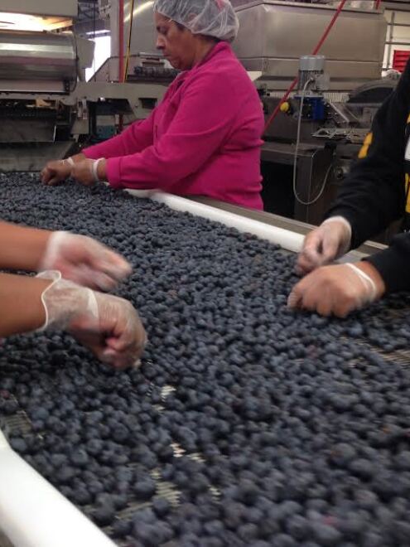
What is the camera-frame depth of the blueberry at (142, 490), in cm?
67.2
